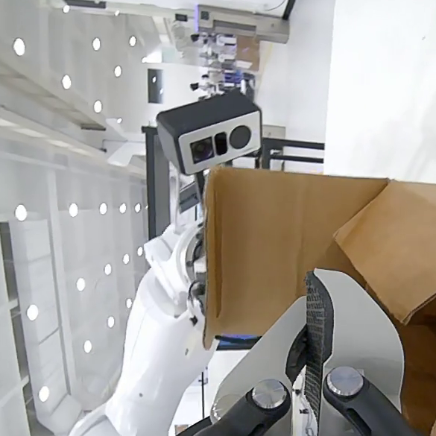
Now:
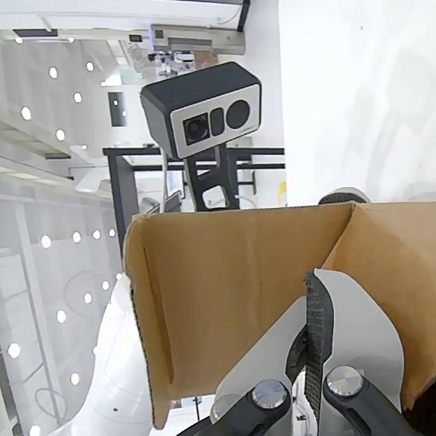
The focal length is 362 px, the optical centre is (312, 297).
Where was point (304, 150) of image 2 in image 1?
[343, 146]
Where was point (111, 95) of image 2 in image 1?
[150, 72]
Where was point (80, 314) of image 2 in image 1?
[98, 285]
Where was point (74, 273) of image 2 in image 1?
[97, 243]
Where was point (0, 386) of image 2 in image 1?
[15, 345]
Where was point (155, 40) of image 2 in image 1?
[200, 21]
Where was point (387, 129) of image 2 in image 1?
out of view
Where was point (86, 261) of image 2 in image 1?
[110, 234]
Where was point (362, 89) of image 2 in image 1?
[415, 93]
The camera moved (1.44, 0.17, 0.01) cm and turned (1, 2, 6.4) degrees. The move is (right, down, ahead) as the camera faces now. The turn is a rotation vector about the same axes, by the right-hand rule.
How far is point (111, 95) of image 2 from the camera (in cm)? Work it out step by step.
Match in image 1: (150, 72)
Lens distortion: too large to triangulate
Estimated depth ≈ 477.9 cm
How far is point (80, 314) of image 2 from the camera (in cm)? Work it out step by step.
Match in image 1: (98, 285)
Lens distortion: small
Corrected for the turn = (98, 285) rotated by (-1, -2, -6.4) degrees = (81, 316)
Disparity in y = 316 − 314 = 2 px, too small to triangulate
Estimated depth ≈ 536.0 cm
